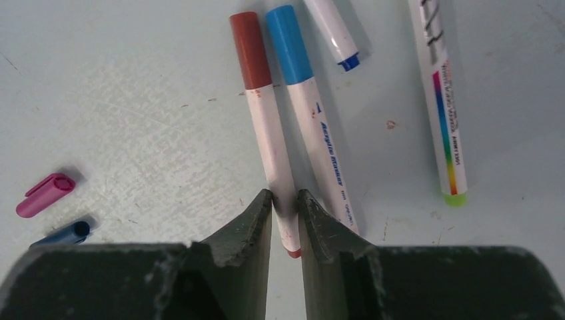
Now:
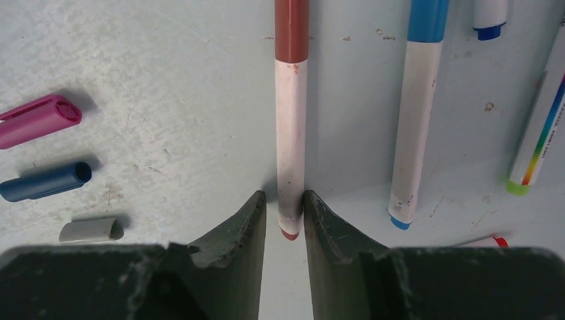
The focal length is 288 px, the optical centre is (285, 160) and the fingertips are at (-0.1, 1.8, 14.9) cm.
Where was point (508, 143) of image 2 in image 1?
[426, 156]
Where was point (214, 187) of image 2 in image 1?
[180, 231]
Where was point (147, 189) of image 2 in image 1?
[131, 238]
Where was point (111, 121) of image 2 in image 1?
[95, 187]
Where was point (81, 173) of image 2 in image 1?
[80, 230]
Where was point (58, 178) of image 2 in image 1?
[64, 236]
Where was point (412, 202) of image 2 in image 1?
[353, 224]
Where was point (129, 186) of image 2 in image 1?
[118, 237]
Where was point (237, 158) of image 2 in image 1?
[190, 203]
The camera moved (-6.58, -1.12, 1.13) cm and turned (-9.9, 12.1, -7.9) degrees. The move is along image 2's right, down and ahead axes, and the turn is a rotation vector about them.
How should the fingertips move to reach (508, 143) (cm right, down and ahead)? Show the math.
Same point in image 1: (426, 156)
Lens distortion: small
Corrected for the turn = (426, 156) rotated by (9.9, -12.1, 7.9) degrees = (361, 122)
Disparity in x = 361 − 508 = -147 px
Pixels from centre = 361 − 285 = 76 px
Depth = (focal length × move right − pixels from centre × move ahead) ÷ disparity = (288 × (-6.58) − 76 × 1.13) ÷ (-147) = (-1895.04 − 85.88) ÷ (-147) = -1980.92 ÷ (-147) = 13.5 cm
Right of the camera = (x − centre x) × depth ÷ focal length = (508 − 285) × 13.5 ÷ 288 = 10.5 cm
Down from the camera = (y − centre y) × depth ÷ focal length = (143 − 160) × 13.5 ÷ 288 = -0.8 cm
From the fingertips = (right, down, depth) − fingertips = (10.5, -0.8, 13.5) − (-0.1, 1.8, 14.9) = (10.6, -2.6, -1.4) cm
Between the fingers? no
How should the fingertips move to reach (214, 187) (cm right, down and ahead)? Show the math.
Same point in image 1: (180, 231)
Lens distortion: small
Corrected for the turn = (180, 231) rotated by (9.9, -12.1, 7.9) degrees = (101, 164)
Disparity in x = 101 − 214 = -113 px
Pixels from centre = 101 − 285 = -184 px
Depth = (focal length × move right − pixels from centre × move ahead) ÷ disparity = (288 × (-6.58) − (-184) × 1.13) ÷ (-113) = (-1895.04 − (-207.92)) ÷ (-113) = -1687.12 ÷ (-113) = 14.9 cm
Right of the camera = (x − centre x) × depth ÷ focal length = (214 − 285) × 14.9 ÷ 288 = -3.7 cm
Down from the camera = (y − centre y) × depth ÷ focal length = (187 − 160) × 14.9 ÷ 288 = 1.4 cm
From the fingertips = (right, down, depth) − fingertips = (-3.7, 1.4, 14.9) − (-0.1, 1.8, 14.9) = (-3.6, -0.4, 0.0) cm
Between the fingers? maybe
